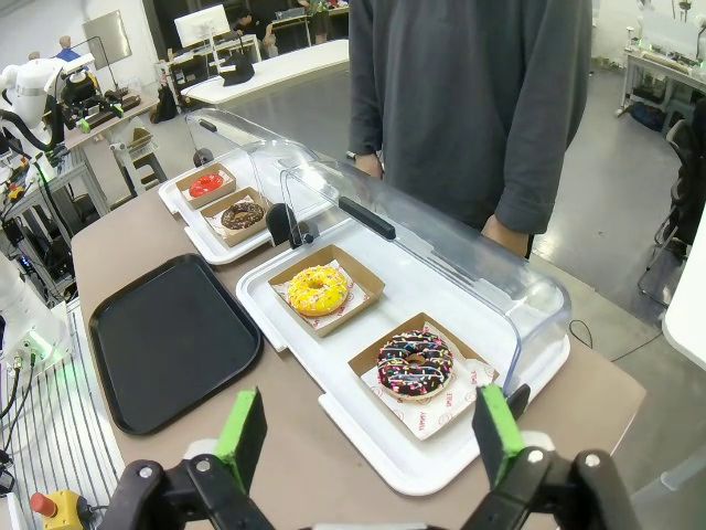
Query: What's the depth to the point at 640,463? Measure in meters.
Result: Estimated at 0.958 meters.
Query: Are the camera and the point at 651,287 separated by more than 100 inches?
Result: no
